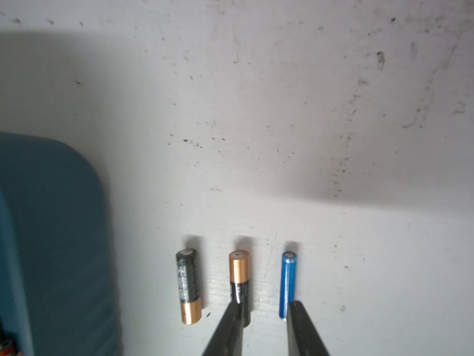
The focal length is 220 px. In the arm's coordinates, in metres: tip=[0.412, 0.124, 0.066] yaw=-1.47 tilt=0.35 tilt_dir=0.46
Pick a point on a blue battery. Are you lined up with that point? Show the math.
Blue battery: pixel (288, 258)
Spot straight below the gripper: (271, 255)
Offset right in the picture: about 0.011 m
Offset up in the picture: about 0.003 m
Picture right, in the arm's axes = (cos(yaw), sin(yaw)) = (cos(-1.47), sin(-1.47)) = (0.101, -0.995)
Picture up, in the arm's axes = (-sin(yaw), cos(yaw)) = (0.995, 0.101)
Move = offset right * picture right + offset up * picture up = 0.011 * (0.101, -0.995) + 0.003 * (0.995, 0.101) = (0.004, -0.011) m
Goal = tip + move = (0.412, 0.124) + (0.004, -0.011) = (0.416, 0.113) m
Length of the move = sqrt(0.004^2 + (-0.011)^2) = 0.012 m
Lined up (within 0.02 m)? 0.012 < 0.02, so yes
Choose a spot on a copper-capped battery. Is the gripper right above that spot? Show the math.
Copper-capped battery: pixel (185, 256)
Spot straight below the gripper: (271, 255)
Offset right in the picture: about -0.058 m
Offset up in the picture: about 0.001 m
Picture right, in the arm's axes = (cos(yaw), sin(yaw)) = (cos(-1.47), sin(-1.47)) = (0.101, -0.995)
Picture up, in the arm's axes = (-sin(yaw), cos(yaw)) = (0.995, 0.101)
Move = offset right * picture right + offset up * picture up = -0.058 * (0.101, -0.995) + 0.001 * (0.995, 0.101) = (-0.005, 0.058) m
Goal = tip + move = (0.412, 0.124) + (-0.005, 0.058) = (0.407, 0.182) m
Length of the move = sqrt((-0.005)^2 + 0.058^2) = 0.058 m
Lined up (within 0.02 m)? 0.058 >= 0.02, so no
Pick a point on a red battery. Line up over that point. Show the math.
Red battery: pixel (3, 351)
Spot straight below the gripper: (271, 255)
Offset right in the picture: about -0.227 m
Offset up in the picture: about -0.090 m
Picture right, in the arm's axes = (cos(yaw), sin(yaw)) = (cos(-1.47), sin(-1.47)) = (0.101, -0.995)
Picture up, in the arm's axes = (-sin(yaw), cos(yaw)) = (0.995, 0.101)
Move = offset right * picture right + offset up * picture up = -0.227 * (0.101, -0.995) + (-0.090) * (0.995, 0.101) = (-0.112, 0.217) m
Goal = tip + move = (0.412, 0.124) + (-0.112, 0.217) = (0.300, 0.341) m
Length of the move = sqrt((-0.112)^2 + 0.217^2) = 0.244 m
Lined up before the move (within 0.02 m)? 0.244 >= 0.02, so no
